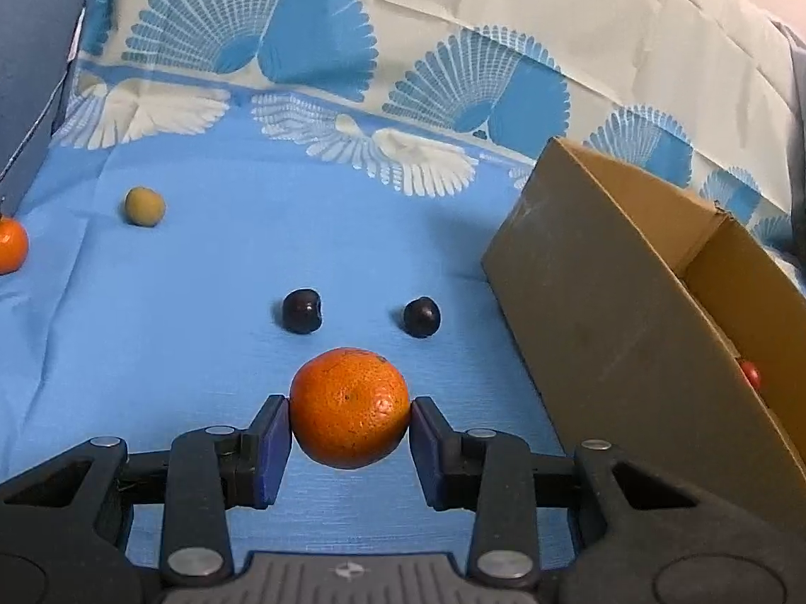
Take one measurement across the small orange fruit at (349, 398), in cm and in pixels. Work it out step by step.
Actual size ~ 3.5 cm
Edge pixels: (349, 348), (349, 468)
Size in pixels = 468 - 348 = 120 px
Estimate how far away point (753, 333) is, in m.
0.44
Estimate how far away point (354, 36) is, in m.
0.54
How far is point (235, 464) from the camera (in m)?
0.10
